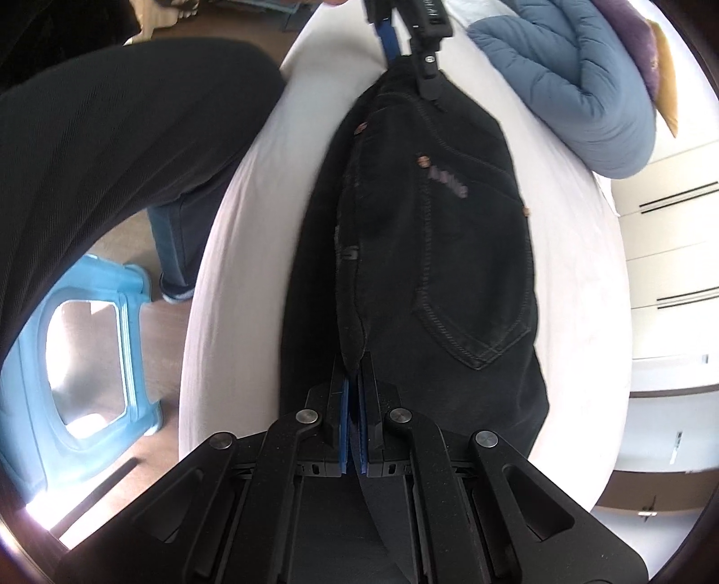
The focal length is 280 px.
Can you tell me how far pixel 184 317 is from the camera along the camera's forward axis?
0.65m

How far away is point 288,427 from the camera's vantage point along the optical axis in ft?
0.23

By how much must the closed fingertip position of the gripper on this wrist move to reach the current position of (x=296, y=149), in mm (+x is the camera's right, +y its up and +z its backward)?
(-44, 148, -59)

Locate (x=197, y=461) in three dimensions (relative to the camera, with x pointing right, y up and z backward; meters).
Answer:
(-0.041, -0.044, -0.054)

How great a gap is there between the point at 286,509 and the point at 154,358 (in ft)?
2.57

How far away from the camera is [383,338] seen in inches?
6.08

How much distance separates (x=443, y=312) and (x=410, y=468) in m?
0.12

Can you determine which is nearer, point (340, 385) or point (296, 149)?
point (340, 385)

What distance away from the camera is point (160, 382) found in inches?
23.57

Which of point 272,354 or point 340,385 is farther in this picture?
point 272,354

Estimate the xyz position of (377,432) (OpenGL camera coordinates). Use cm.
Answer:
(0.7, -4.0, -7.3)

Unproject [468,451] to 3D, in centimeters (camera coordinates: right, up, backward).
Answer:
(3.4, -4.6, -6.6)

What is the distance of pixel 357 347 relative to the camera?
11.4 centimetres

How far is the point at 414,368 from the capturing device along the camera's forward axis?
0.16m

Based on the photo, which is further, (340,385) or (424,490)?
(340,385)

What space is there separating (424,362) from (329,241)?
0.315ft

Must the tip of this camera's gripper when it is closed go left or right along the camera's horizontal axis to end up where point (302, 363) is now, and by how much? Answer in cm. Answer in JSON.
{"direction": "left", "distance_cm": 3.0}

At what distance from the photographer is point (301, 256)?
0.560 ft

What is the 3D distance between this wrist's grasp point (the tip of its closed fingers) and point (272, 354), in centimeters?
5.7

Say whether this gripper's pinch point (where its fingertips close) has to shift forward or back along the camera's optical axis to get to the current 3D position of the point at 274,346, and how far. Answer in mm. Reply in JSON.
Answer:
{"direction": "forward", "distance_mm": 30}

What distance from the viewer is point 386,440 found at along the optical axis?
0.07 meters

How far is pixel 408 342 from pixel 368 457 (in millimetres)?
99

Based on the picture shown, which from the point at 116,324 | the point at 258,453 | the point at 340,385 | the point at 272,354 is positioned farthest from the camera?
the point at 116,324

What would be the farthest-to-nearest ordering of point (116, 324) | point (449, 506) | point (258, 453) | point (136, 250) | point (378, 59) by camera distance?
point (136, 250) → point (116, 324) → point (378, 59) → point (258, 453) → point (449, 506)

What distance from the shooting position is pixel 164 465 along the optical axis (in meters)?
0.56

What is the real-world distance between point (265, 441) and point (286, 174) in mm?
174
